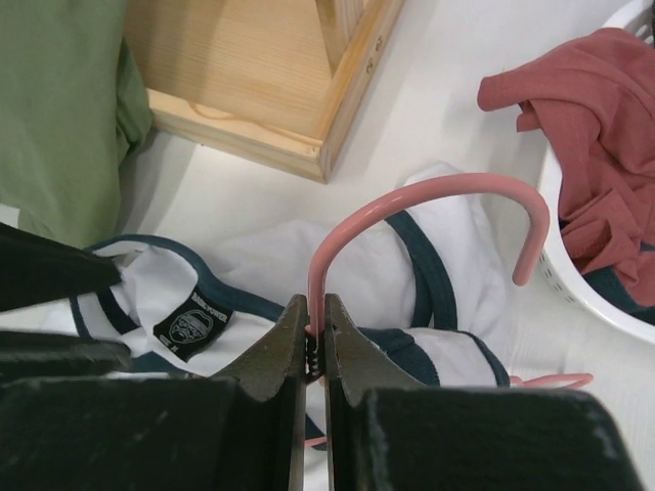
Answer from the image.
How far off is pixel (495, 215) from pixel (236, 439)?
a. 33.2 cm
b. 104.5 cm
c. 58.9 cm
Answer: a
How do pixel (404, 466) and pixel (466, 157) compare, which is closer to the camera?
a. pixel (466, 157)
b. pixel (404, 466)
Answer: b
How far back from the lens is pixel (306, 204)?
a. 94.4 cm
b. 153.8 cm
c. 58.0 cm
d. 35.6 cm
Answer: d
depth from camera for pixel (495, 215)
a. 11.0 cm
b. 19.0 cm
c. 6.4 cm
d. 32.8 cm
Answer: d
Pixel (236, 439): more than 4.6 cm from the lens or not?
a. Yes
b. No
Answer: b
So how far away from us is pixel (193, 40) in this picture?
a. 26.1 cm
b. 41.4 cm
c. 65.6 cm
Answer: b
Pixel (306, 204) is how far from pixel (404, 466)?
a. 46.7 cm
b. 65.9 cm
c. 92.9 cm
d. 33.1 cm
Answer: d
